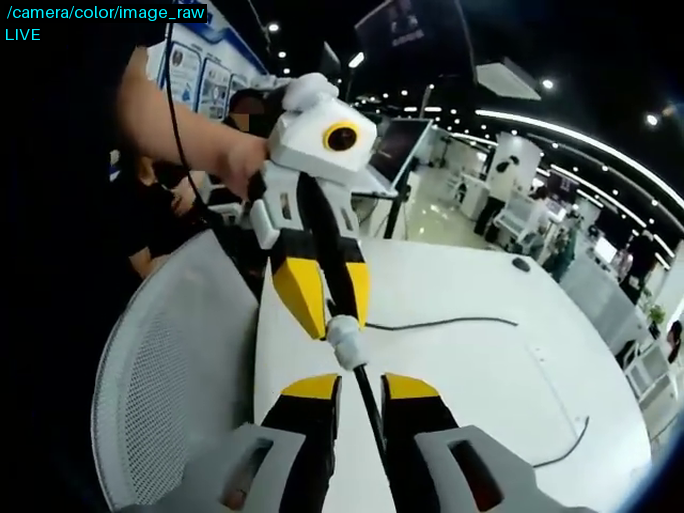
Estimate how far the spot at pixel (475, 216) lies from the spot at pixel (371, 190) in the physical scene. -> about 148.7 in
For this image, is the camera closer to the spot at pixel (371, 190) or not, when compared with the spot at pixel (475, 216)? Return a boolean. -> true
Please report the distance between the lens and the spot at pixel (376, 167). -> about 28.9 in
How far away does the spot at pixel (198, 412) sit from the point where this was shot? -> about 6.8 in
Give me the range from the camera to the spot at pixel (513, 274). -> about 27.6 in
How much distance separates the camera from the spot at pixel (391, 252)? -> about 24.9 in
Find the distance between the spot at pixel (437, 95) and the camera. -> about 153.2 in
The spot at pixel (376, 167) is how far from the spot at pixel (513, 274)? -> about 25.6 in
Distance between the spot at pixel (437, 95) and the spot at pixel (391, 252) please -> about 214.1 in
